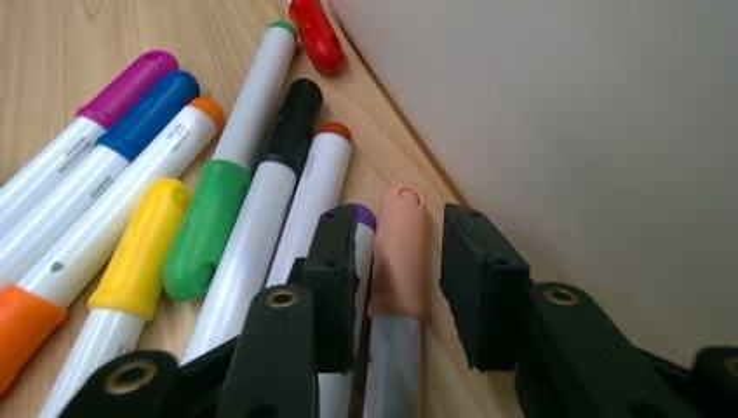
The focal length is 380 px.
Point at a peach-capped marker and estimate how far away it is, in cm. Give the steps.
Location: (397, 300)
Edge pixels: (370, 300), (425, 302)
Apparent size = sqrt((425 - 370)^2 + (302 - 300)^2) = 55 px
Actual size: about 1.6 cm
Depth = focal length * actual size / apparent size = 380 * 1.6 / 55 = 11.1 cm
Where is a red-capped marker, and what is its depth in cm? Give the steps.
Location: (321, 44)
Edge pixels: (302, 43), (331, 28)
Apparent size = sqrt((331 - 302)^2 + (43 - 28)^2) = 33 px
Actual size: about 1.5 cm
Depth = focal length * actual size / apparent size = 380 * 1.5 / 33 = 17.3 cm
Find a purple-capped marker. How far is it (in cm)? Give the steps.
Location: (54, 161)
Edge pixels: (68, 127), (92, 151)
Apparent size = sqrt((92 - 68)^2 + (151 - 127)^2) = 34 px
Actual size: about 1.2 cm
Depth = focal length * actual size / apparent size = 380 * 1.2 / 34 = 13.4 cm
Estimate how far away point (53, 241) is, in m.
0.120
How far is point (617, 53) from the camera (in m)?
0.062
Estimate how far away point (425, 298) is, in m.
0.114
